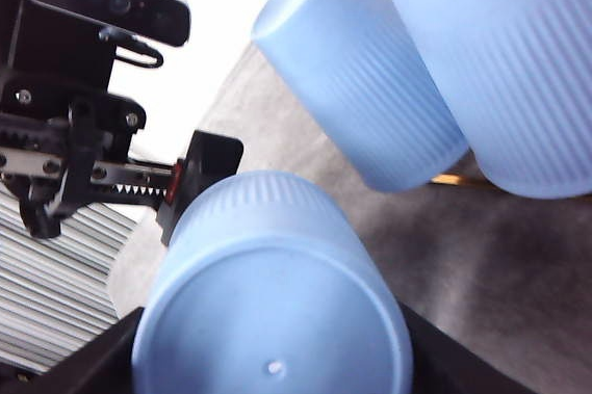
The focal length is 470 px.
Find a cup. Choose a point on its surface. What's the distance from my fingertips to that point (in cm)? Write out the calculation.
Where the fingertips would meet: at (271, 321), depth ≈ 12.3 cm
Cup: at (272, 355), depth ≈ 9.4 cm
Forward = object depth − fingertip depth = 9.4 − 12.3 = -2.9 cm
Right of the fingertips ≈ 0.0 cm
Down from the fingertips ≈ 0.0 cm
Straight-line distance = √(forward² + right² + down²) = √((-2.9)² + 0.0² + 0.0²) = 2.9 cm
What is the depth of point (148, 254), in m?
0.689
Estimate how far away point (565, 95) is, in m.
0.152
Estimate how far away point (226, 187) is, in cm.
13.6
